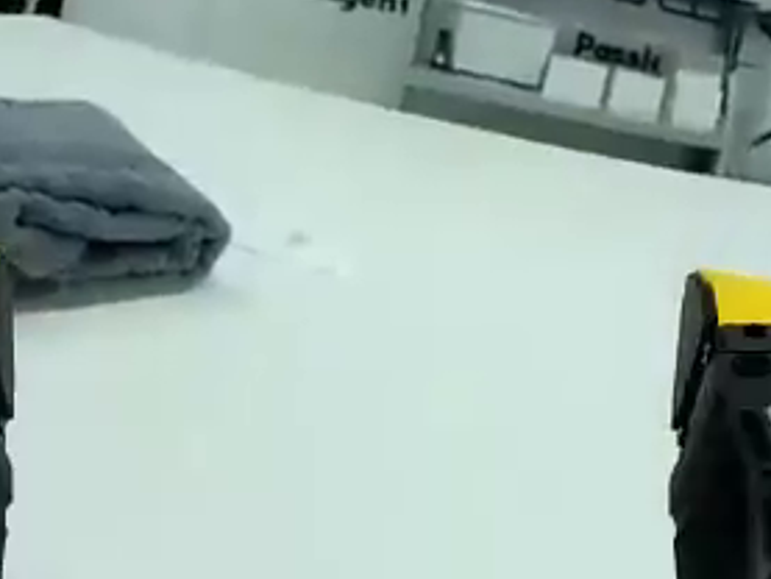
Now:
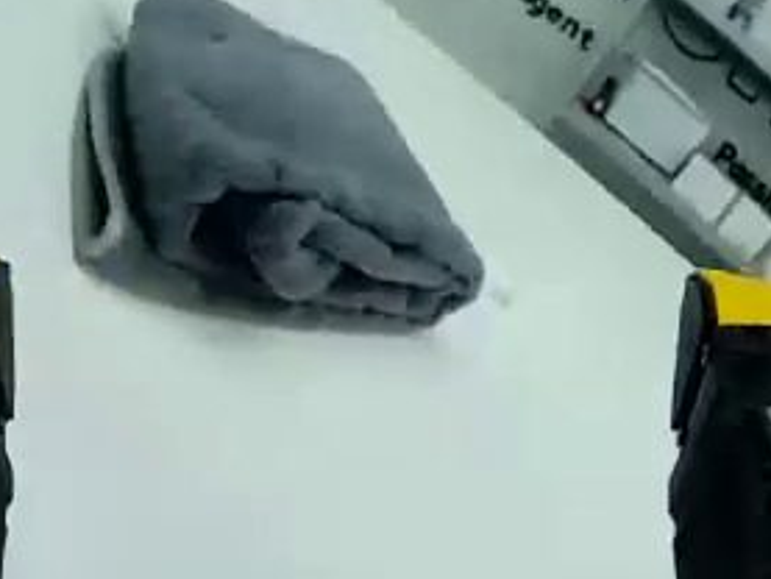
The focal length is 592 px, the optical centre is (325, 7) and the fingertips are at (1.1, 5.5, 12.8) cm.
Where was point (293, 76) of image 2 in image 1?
[24, 121]
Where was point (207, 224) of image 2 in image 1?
out of view
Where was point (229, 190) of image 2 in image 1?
out of view
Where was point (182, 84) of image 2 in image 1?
out of view
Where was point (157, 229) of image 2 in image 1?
out of view
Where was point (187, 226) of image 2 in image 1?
out of view
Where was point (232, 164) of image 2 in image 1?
out of view
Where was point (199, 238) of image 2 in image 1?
out of view
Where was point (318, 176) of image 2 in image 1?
[21, 172]
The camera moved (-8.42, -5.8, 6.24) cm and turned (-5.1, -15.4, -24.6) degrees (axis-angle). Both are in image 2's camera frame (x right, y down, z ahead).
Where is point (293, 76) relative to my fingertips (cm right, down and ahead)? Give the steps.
In image 1: (24, 121)
Lens distortion: large, but it mostly cancels out here
Without the rotation = (24, 121) rotated by (5.1, 15.4, 24.6) degrees = (194, -30)
Disparity in y = -30 - 76 = -106 px
Pixels from centre = -30 - 7 = -37 px
Depth = (focal length * move down - pixels from centre * move ahead) / disparity = (592 * (-5.8) - (-37) * 6.24) / (-106) = (-3433.6 - (-230.88)) / (-106) = -3202.72 / (-106) = 30.2 cm
Right of the camera = (x - centre x) * depth / focal length = (293 - 325) * 30.2 / 592 = -1.6 cm
Down from the camera = (y - centre y) * depth / focal length = (76 - 7) * 30.2 / 592 = 3.5 cm
Offset = (right, down, depth) - fingertips = (-1.6, 3.5, 30.2) - (1.1, 5.5, 12.8) = (-2.7, -2.0, 17.4) cm
Between the fingers? no
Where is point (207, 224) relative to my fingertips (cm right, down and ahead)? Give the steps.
In image 1: out of view, so can't triangulate
Estimated depth: about 19.7 cm
Right of the camera: about -4.2 cm
Down from the camera: about 7.7 cm
Offset = (right, down, depth) - fingertips = (-4.2, 7.7, 19.7) - (1.1, 5.5, 12.8) = (-5.3, 2.2, 6.9) cm
Between the fingers? no
